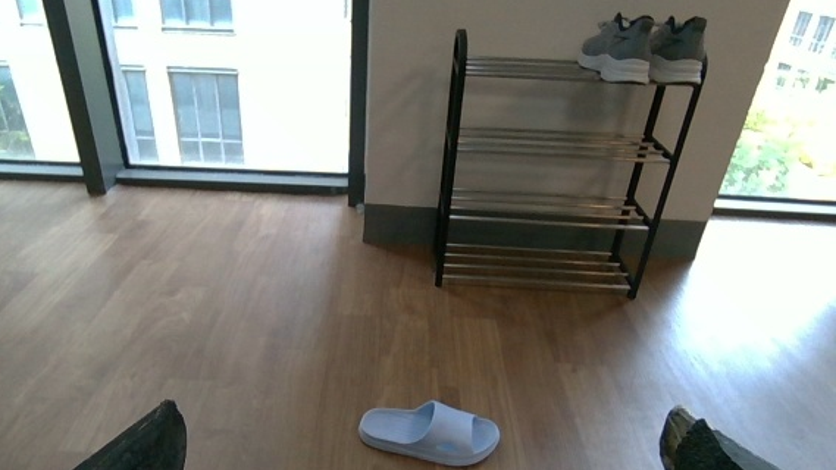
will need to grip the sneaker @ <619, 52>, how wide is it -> 12.2 centimeters
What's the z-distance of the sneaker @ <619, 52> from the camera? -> 105.1 centimeters
